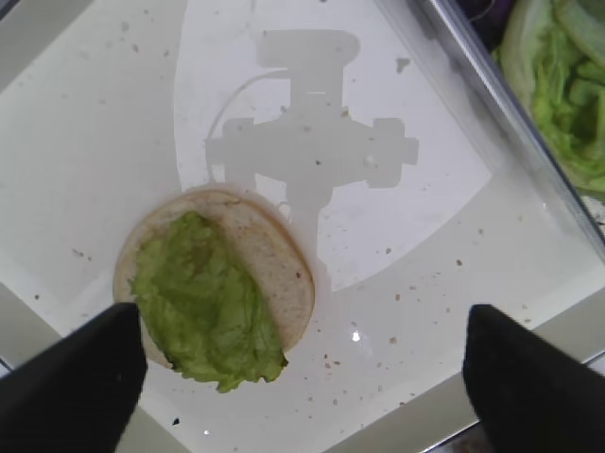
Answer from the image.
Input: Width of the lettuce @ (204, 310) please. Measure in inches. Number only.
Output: 2.0
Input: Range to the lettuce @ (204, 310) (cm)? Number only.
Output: 19.7
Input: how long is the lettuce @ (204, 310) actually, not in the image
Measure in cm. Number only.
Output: 7.6
